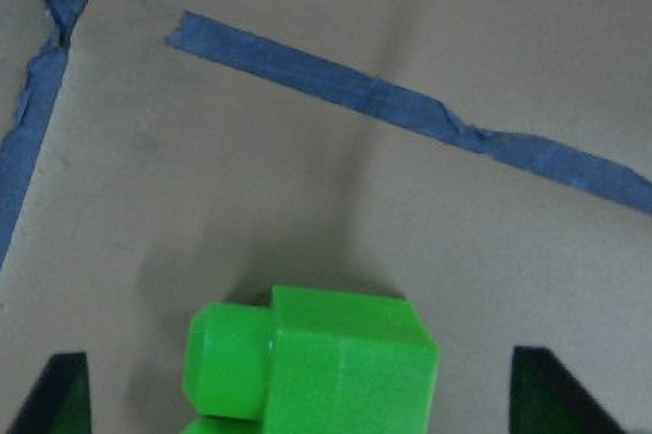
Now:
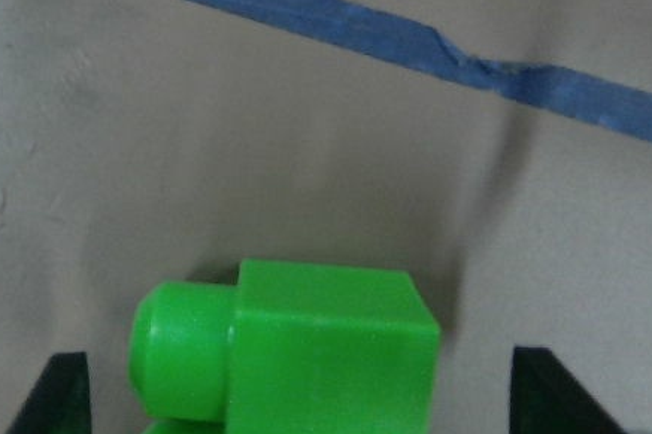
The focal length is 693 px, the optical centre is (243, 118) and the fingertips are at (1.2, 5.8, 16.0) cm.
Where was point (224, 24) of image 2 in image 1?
[268, 91]
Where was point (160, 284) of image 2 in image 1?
[209, 303]
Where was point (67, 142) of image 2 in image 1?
[132, 183]
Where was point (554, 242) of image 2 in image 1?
[531, 280]
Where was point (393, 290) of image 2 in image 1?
[402, 317]
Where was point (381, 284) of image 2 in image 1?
[393, 311]
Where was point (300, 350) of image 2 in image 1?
[328, 363]
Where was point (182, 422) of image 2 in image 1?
[222, 420]
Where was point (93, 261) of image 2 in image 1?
[148, 282]
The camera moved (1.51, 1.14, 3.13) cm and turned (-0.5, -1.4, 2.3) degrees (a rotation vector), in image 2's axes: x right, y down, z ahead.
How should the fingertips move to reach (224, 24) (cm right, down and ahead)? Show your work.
In image 1: (268, 91)
Lens distortion: small
Corrected for the turn = (268, 91) rotated by (0.5, 1.4, -2.3) degrees = (284, 84)
Shift in x = 284 - 224 = 60 px
Pixels from centre = 284 - 243 = 41 px
Depth = (focal length · move right - pixels from centre · move ahead) / shift = (693 · 1.51 - 41 · 3.13) / 60 = (1046.43 - 128.33) / 60 = 918.1 / 60 = 15.3 cm
Right of the camera = (x - centre x) · depth / focal length = (224 - 243) · 15.3 / 693 = -0.4 cm
Down from the camera = (y - centre y) · depth / focal length = (24 - 118) · 15.3 / 693 = -2.1 cm
From the fingertips = (right, down, depth) - fingertips = (-0.4, -2.1, 15.3) - (1.2, 5.8, 16.0) = (-1.6, -7.9, -0.7) cm
Between the fingers? no
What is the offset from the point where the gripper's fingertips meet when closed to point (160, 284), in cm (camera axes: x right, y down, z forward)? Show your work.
In image 1: (209, 303)
Lens distortion: small
Corrected for the turn = (209, 303) rotated by (0.5, 1.4, -2.3) degrees = (233, 297)
Shift in x = 233 - 160 = 73 px
Pixels from centre = 233 - 243 = -10 px
Depth = (focal length · move right - pixels from centre · move ahead) / shift = (693 · 1.51 - (-10) · 3.13) / 73 = (1046.43 - (-31.3)) / 73 = 1077.73 / 73 = 14.8 cm
Right of the camera = (x - centre x) · depth / focal length = (160 - 243) · 14.8 / 693 = -1.8 cm
Down from the camera = (y - centre y) · depth / focal length = (284 - 118) · 14.8 / 693 = 3.5 cm
From the fingertips = (right, down, depth) - fingertips = (-1.8, 3.5, 14.8) - (1.2, 5.8, 16.0) = (-3.0, -2.3, -1.2) cm
Between the fingers? no
